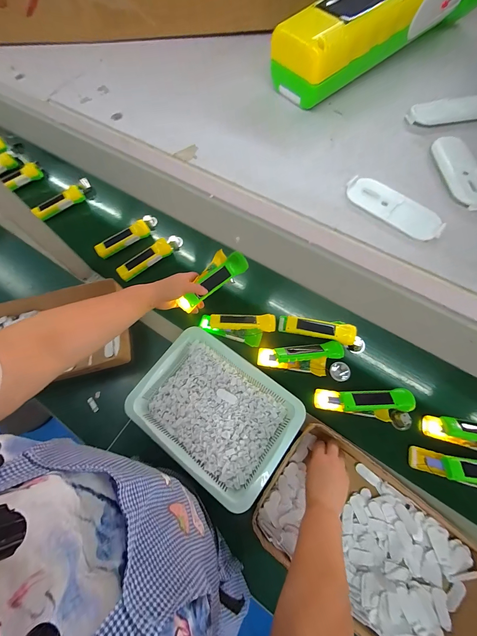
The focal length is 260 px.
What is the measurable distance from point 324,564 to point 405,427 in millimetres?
376

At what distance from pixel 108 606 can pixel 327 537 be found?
310mm

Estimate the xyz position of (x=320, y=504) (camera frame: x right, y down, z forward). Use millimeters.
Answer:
(136, 312, 433)

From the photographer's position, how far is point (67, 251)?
0.682 metres

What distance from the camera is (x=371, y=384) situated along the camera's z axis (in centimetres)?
62.8

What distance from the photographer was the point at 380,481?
54.6 cm

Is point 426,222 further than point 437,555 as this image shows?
No

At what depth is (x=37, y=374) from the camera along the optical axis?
36.3 centimetres

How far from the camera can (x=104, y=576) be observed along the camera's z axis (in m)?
0.218

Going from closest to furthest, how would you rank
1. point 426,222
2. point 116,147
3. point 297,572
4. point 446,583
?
point 426,222 → point 116,147 → point 297,572 → point 446,583

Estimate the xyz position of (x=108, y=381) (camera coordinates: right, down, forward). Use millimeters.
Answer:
(-354, 172, 705)

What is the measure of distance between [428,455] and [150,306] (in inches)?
26.45

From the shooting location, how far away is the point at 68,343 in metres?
0.397

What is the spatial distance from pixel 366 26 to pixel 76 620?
41.6 centimetres

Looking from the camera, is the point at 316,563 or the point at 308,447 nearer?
the point at 316,563

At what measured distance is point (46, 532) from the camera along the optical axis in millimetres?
204

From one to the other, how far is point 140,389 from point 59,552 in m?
0.366

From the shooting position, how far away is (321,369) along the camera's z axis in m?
0.634

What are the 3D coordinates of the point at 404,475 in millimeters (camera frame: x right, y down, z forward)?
(362, 344, 566)

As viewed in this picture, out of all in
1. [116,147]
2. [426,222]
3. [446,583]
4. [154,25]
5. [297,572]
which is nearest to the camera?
[426,222]

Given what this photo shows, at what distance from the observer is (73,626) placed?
17.7 cm

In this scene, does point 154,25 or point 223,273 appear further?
point 223,273

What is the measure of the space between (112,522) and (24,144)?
1.478 meters
